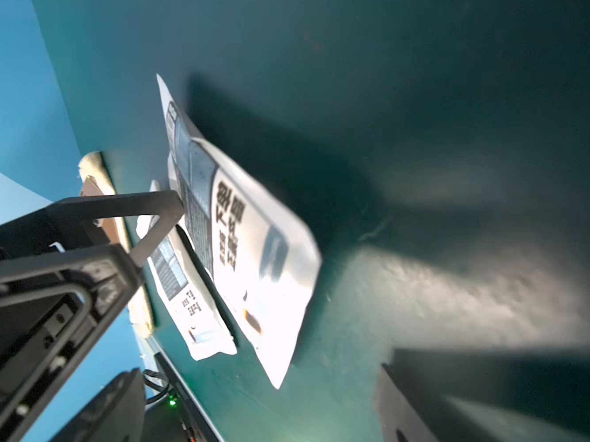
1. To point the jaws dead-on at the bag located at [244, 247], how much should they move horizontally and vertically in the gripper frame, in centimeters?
Left: 0.4 cm, then up: 3.1 cm
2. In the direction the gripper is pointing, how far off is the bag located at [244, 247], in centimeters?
Approximately 3.7 cm
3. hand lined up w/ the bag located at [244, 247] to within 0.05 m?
Yes
